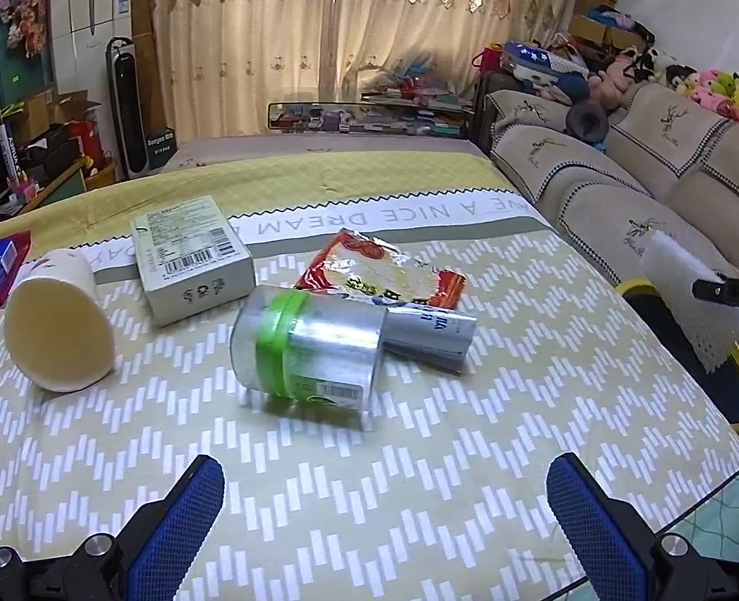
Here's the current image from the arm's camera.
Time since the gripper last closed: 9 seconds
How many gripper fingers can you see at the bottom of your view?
Two.
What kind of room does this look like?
A living room with a sofa.
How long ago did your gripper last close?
My gripper last closed 9 seconds ago.
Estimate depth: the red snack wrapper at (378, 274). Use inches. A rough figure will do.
11
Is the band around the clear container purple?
No, it's green.
